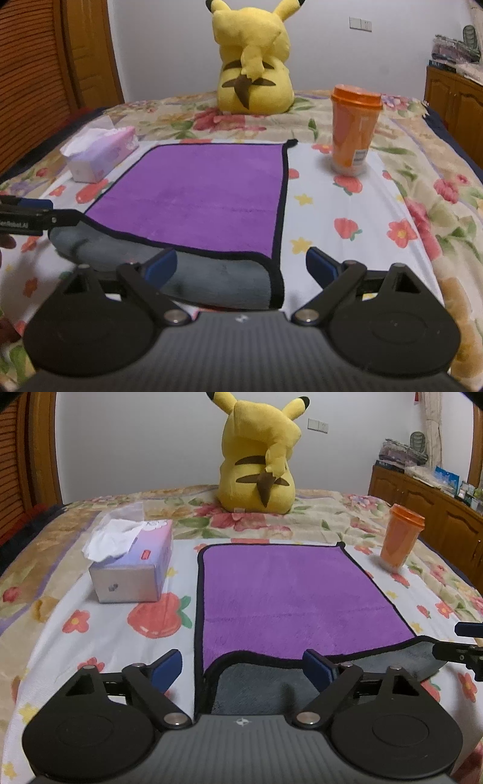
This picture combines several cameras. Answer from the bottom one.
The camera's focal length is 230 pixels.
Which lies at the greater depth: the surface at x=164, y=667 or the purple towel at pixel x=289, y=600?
Measured from the camera, the farther of the surface at x=164, y=667 and the purple towel at pixel x=289, y=600 is the purple towel at pixel x=289, y=600.

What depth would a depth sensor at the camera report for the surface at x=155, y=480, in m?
The distance between the lens and the surface at x=155, y=480 is 1.326 m.

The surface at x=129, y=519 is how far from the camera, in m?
The surface at x=129, y=519 appears at a camera distance of 0.299 m.

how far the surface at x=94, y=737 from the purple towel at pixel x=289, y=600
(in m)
Taking depth into account, the surface at x=94, y=737 and the purple towel at pixel x=289, y=600 are 0.267 m apart.

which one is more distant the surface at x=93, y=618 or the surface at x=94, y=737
Between the surface at x=93, y=618 and the surface at x=94, y=737, the object deeper in the scene is the surface at x=93, y=618.

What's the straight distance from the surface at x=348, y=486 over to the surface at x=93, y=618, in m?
Straight-line distance, the surface at x=348, y=486 to the surface at x=93, y=618: 1.968 m.

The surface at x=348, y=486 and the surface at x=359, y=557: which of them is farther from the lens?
Depth comparison of the surface at x=348, y=486 and the surface at x=359, y=557: the farther is the surface at x=348, y=486.

